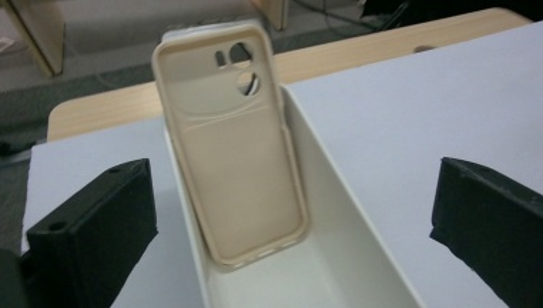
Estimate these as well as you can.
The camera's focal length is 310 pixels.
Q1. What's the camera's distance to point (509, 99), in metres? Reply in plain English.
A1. The distance between the lens and point (509, 99) is 0.387 metres.

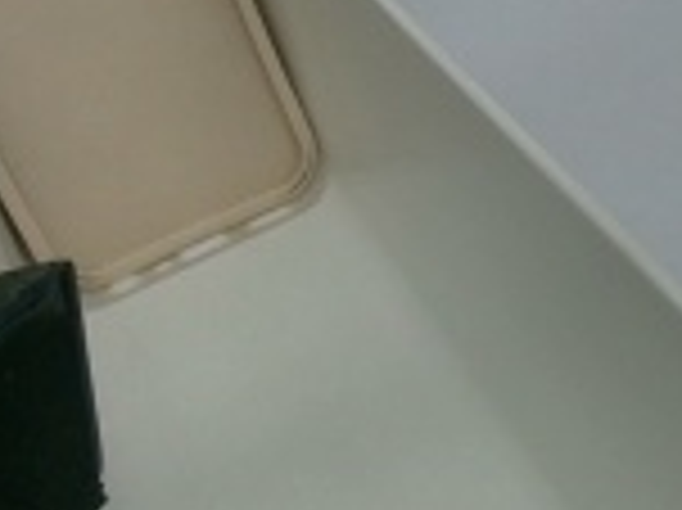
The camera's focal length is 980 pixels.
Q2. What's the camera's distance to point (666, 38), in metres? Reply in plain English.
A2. The distance between the lens and point (666, 38) is 0.326 metres.

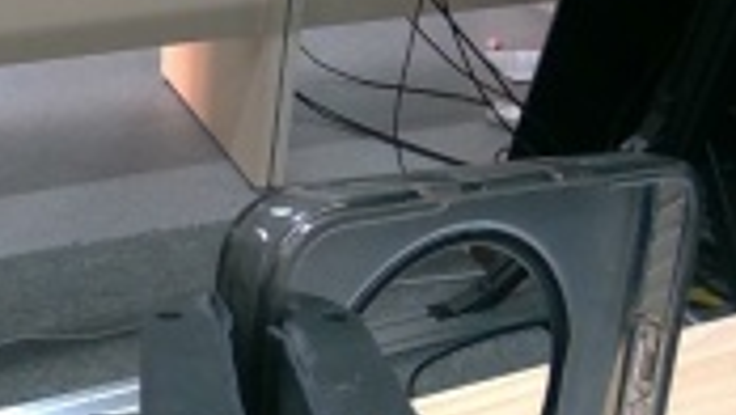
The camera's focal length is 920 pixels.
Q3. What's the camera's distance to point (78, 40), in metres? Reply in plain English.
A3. The distance between the lens and point (78, 40) is 1.488 metres.

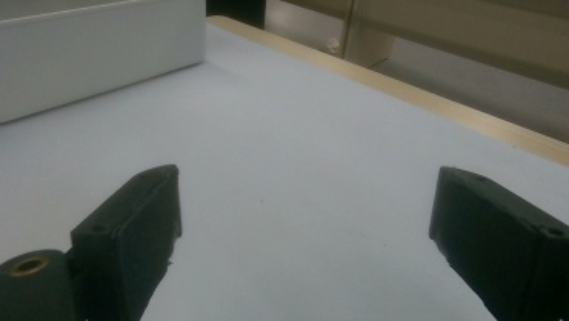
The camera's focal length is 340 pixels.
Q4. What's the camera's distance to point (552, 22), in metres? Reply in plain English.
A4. The distance between the lens and point (552, 22) is 1.244 metres.

